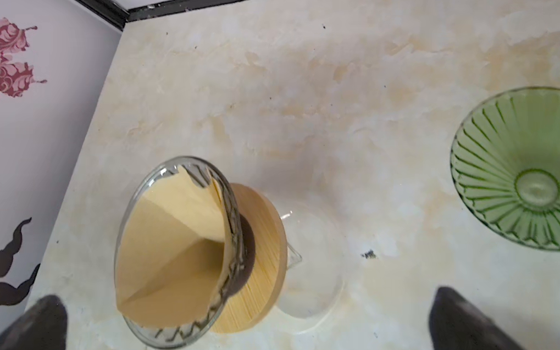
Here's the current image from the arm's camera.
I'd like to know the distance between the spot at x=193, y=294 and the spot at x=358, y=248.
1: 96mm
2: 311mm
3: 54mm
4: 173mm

4

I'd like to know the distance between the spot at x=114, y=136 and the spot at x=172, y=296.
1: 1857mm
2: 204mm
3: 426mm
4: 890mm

3

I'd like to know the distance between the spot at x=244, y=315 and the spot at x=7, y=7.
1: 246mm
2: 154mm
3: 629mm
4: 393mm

3

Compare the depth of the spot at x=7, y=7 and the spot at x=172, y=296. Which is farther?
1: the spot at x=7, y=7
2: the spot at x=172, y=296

1

